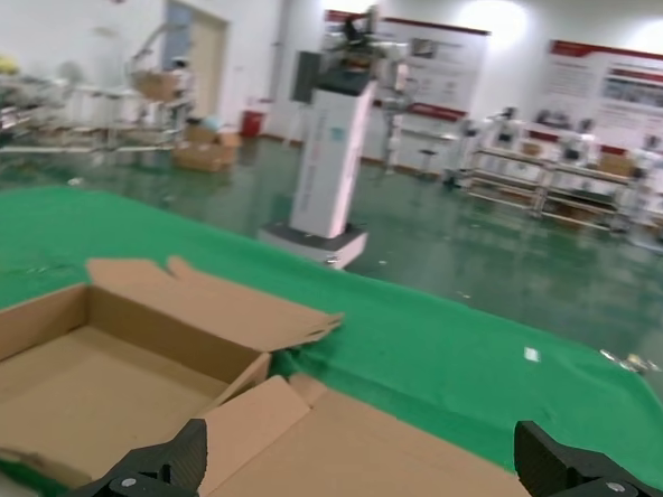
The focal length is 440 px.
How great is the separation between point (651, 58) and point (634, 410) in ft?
21.82

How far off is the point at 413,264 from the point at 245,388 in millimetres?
3035

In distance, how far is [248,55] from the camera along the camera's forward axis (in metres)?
6.62

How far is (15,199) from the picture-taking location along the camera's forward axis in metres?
0.87

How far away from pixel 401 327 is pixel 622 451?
304 millimetres

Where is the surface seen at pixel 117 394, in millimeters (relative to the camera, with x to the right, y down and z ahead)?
(-209, 142, 421)

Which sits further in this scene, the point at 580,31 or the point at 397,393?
the point at 580,31

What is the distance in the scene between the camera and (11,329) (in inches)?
16.81

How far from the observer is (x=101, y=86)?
494.8 cm

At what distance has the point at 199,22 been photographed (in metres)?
5.91

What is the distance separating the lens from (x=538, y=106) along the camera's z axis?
603.8 cm

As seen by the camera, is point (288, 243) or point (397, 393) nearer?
point (397, 393)

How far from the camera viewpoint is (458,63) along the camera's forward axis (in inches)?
243.46

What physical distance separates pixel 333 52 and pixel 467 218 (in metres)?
2.93

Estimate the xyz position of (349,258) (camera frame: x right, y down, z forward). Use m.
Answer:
(0.116, 0.060, 2.788)

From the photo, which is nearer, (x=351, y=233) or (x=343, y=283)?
(x=343, y=283)

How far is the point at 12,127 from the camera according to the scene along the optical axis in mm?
4129

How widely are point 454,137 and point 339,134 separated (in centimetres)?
426.2

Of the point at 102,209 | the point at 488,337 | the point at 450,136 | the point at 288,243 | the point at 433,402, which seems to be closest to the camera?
the point at 433,402

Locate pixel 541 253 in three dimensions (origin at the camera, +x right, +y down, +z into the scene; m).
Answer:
(2.032, 0.048, 4.250)

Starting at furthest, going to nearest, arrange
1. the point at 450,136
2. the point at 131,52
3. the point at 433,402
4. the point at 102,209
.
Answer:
the point at 450,136
the point at 131,52
the point at 102,209
the point at 433,402

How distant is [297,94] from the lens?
631.7 centimetres

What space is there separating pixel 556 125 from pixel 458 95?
1388mm
